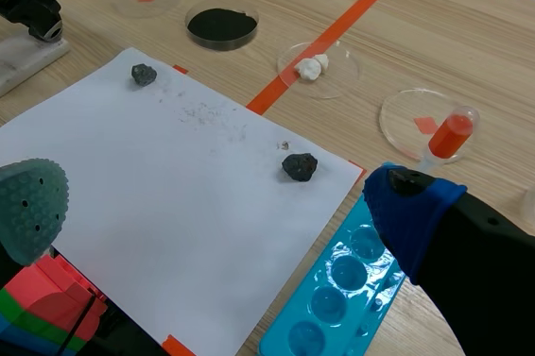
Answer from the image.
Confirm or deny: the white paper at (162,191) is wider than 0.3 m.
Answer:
no
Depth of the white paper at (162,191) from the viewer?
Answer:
323 mm
